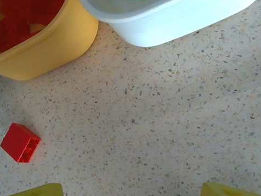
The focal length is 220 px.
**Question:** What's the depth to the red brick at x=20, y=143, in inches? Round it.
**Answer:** ~9 inches.

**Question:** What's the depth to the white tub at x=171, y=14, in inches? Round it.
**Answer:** ~6 inches.

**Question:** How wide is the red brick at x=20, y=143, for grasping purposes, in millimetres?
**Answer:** ~40 millimetres.

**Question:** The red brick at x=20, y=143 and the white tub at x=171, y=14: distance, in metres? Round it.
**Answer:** ~0.20 metres.

